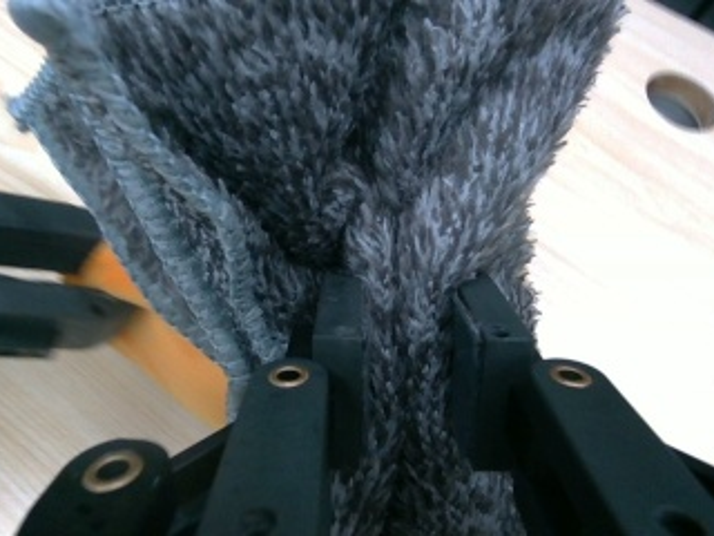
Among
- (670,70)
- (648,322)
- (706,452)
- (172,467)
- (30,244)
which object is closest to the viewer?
(172,467)

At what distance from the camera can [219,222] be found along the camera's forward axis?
0.080m

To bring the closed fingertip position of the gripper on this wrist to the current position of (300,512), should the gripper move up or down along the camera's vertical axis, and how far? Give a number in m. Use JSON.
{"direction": "down", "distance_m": 0.017}

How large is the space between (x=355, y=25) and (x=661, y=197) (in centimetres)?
26.0

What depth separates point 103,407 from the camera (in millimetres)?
186

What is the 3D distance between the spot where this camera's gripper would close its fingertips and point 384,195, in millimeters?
32

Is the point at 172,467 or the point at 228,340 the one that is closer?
the point at 172,467

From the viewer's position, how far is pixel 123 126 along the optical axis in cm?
6.9

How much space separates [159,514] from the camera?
0.182ft

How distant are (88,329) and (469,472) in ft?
0.298

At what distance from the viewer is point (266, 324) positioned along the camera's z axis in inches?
3.58

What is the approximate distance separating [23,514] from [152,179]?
159 mm

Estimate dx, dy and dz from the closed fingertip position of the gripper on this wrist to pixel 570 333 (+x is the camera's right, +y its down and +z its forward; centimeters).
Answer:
(8.9, 2.4, 11.1)

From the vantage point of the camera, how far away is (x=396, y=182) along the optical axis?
8.5 cm

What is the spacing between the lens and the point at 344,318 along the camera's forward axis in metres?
0.078

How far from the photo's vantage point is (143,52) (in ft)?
0.218

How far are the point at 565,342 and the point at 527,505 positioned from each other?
16.4 cm

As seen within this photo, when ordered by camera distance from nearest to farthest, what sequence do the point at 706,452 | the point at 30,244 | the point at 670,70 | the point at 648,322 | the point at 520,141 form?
the point at 520,141, the point at 30,244, the point at 706,452, the point at 648,322, the point at 670,70

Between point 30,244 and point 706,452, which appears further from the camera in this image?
point 706,452

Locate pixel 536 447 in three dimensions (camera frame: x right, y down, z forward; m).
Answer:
(0.025, 0.025, 0.066)

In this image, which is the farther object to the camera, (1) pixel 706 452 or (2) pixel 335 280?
(1) pixel 706 452

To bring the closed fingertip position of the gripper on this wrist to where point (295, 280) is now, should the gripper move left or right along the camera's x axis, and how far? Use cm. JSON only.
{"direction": "left", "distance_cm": 2.1}

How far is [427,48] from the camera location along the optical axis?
0.074 metres

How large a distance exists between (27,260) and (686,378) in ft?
0.854

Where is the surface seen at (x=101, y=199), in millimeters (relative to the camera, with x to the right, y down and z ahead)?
(-43, -12, 82)

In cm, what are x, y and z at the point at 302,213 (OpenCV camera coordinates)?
(-1.0, -1.0, 8.6)
